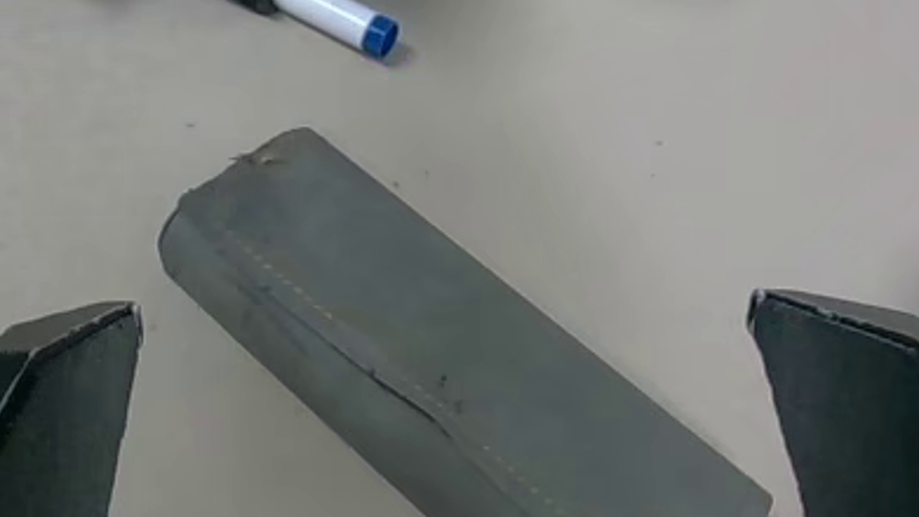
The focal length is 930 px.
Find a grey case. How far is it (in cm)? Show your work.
Position in the image: (454, 407)
Edge pixels: (385, 481), (531, 303)
Span in pixels = √((531 - 385)² + (481 - 303)²) = 230 px
Actual span ≈ 5.5 cm
Distance from the camera = focal length × actual span / span in pixels = 930 × 5.5 / 230 = 22.2 cm
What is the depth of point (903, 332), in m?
0.08
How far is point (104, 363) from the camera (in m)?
0.10
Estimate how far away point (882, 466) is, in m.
0.08
